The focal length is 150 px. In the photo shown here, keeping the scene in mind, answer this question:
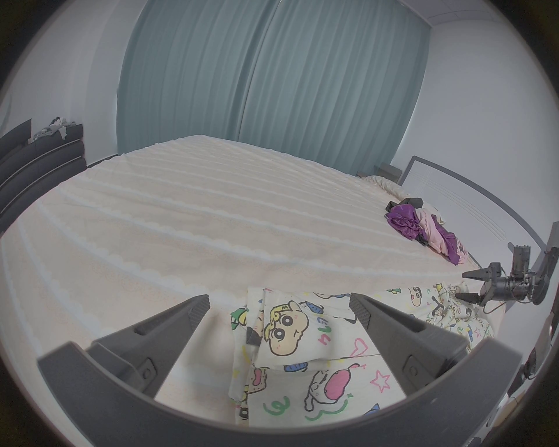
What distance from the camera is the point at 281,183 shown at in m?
0.494

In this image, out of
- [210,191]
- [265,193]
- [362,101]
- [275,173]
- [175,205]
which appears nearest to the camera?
[175,205]

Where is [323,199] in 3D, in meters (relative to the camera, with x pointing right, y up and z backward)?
(0.147, 0.079, -0.477)

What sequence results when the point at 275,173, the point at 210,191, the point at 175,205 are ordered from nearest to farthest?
the point at 175,205, the point at 210,191, the point at 275,173

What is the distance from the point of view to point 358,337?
0.113m

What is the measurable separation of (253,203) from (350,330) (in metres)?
0.287

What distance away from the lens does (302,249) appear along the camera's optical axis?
24.7 centimetres

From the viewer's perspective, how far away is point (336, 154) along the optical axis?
1441 mm

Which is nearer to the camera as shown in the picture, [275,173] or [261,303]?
[261,303]

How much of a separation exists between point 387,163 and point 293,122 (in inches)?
48.07

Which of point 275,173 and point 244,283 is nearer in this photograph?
point 244,283

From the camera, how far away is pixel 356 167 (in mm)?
1530

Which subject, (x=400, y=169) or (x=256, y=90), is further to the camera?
(x=400, y=169)

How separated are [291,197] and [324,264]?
22.9cm

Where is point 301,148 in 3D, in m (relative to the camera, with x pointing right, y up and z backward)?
(0.223, 0.750, -1.399)

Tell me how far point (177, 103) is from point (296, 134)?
1.198 metres

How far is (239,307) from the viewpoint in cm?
14.1

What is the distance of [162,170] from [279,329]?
0.470 metres

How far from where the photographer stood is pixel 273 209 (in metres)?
0.331

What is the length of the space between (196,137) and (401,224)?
4.301 ft

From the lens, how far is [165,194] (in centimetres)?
26.4

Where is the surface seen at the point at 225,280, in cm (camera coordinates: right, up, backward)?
(-6.2, -6.5, -16.3)

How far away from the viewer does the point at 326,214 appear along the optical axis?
389 mm
